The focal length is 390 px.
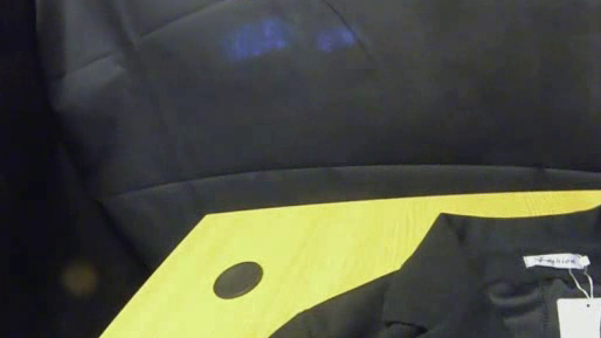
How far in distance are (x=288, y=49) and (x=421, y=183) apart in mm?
300

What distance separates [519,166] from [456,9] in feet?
0.858

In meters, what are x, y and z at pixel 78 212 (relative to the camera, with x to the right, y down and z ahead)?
(-0.542, 0.082, 0.839)

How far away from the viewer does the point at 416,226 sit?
33.6 cm

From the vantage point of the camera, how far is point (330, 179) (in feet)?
2.080

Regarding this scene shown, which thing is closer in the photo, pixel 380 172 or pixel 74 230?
pixel 380 172

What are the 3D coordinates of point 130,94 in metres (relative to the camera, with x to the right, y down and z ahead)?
(-0.316, -0.184, 0.685)

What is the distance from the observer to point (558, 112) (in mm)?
437

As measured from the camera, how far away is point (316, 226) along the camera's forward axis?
0.374m

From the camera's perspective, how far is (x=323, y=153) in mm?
616

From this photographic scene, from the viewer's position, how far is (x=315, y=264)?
312 millimetres

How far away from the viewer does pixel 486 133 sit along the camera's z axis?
0.495 metres

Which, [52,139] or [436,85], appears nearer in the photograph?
[436,85]

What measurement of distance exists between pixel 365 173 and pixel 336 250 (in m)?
0.298

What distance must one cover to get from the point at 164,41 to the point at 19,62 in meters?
0.445

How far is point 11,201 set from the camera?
74.5 cm

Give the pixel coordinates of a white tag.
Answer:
[579, 326]

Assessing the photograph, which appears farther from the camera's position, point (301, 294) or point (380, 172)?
point (380, 172)
